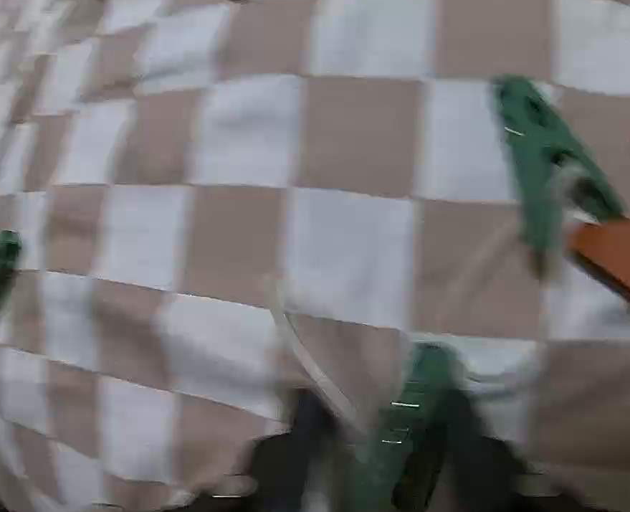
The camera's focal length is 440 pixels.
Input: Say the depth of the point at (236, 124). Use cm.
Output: Roughly 14.6 cm
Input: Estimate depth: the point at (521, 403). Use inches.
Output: Roughly 4.1 in
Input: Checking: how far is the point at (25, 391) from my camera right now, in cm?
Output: Roughly 17.8 cm
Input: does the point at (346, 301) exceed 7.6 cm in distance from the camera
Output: Yes
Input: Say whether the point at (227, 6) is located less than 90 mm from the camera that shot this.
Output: No
